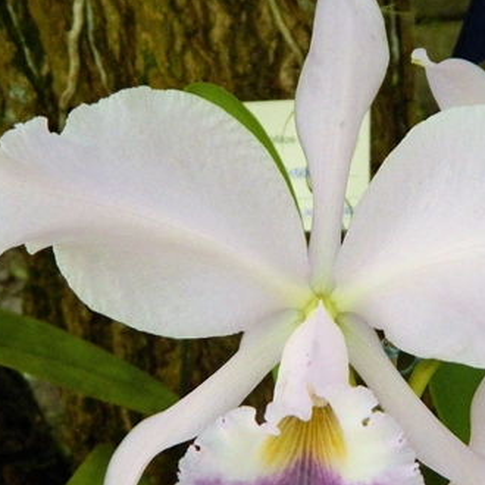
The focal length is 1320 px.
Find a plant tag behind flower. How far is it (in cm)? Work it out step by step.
Position in the image: (296, 157)
Endpoints: (249, 102), (357, 199)
Span in the image = √((357 − 249)² + (199 − 102)²) = 145 px
True span ≈ 4.3 cm
Depth = focal length × true span / span in the image = 1320 × 4.3 / 145 = 39.1 cm
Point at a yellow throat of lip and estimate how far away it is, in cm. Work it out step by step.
Position in the image: (306, 441)
Endpoints: (262, 453), (341, 431)
Span in the image = √((341 − 262)² + (453 − 431)²) = 82 px
True span ≈ 1.7 cm
Depth = focal length × true span / span in the image = 1320 × 1.7 / 82 = 27.4 cm
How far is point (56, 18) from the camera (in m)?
0.44
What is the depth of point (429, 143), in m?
0.26
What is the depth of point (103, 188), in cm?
26.6
